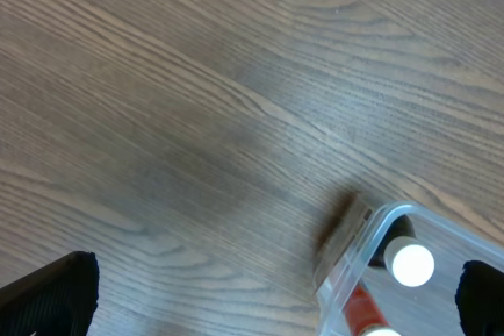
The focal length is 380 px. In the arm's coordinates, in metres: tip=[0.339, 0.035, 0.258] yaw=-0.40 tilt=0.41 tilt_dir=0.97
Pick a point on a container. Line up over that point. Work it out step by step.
Container: at (418, 307)
Spot straight below the gripper: (250, 160)
Gap right in the picture ≈ 0.172 m
Gap up in the picture ≈ -0.150 m
Picture right, in the arm's axes = (cos(yaw), sin(yaw)) = (cos(-0.40), sin(-0.40)) = (0.921, -0.389)
Picture up, in the arm's axes = (-sin(yaw), cos(yaw)) = (0.389, 0.921)
Move = gap right × picture right + gap up × picture up = 0.172 × (0.921, -0.389) + (-0.150) × (0.389, 0.921) = (0.100, -0.205) m
Target = tip + move = (0.339, 0.035) + (0.100, -0.205) = (0.439, -0.170) m
Distance to move = √(0.100² + (-0.205)²) = 0.228 m
Lined up before the move (within 0.02 m)? 0.228 ≥ 0.02, so no
